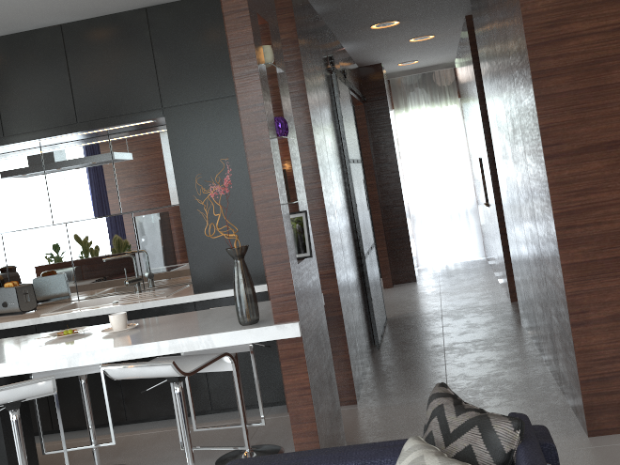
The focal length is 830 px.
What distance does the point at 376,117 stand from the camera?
31.2ft

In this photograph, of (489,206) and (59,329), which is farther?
(489,206)

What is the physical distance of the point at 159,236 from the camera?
5.85 m

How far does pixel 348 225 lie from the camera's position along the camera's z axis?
5.87 meters

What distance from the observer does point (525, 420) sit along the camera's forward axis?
225 centimetres

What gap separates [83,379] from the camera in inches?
169

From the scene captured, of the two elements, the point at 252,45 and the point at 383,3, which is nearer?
the point at 252,45

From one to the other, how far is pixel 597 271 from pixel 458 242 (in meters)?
7.12

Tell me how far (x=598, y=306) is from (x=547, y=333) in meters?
1.08

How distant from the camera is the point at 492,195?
742 cm

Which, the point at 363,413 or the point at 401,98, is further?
the point at 401,98

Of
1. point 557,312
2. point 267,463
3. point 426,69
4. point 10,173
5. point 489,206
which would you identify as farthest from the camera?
point 426,69

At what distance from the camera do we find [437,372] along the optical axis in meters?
5.33

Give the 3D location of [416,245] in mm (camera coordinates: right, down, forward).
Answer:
(1391, 169, 10832)

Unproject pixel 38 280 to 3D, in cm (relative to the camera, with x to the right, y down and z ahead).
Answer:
(-196, 34, 600)

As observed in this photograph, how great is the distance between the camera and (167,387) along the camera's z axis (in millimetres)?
5214

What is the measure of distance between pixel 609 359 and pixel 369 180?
19.1 feet

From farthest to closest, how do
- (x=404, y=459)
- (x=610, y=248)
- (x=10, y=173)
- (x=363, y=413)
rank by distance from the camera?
1. (x=10, y=173)
2. (x=363, y=413)
3. (x=610, y=248)
4. (x=404, y=459)

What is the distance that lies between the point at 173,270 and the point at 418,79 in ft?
19.1

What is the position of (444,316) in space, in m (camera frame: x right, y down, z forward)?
(1.17, 0.72, 7.21)

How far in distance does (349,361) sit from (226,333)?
1.53 m

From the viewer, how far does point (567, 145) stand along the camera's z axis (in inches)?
144

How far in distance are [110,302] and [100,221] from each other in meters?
0.58
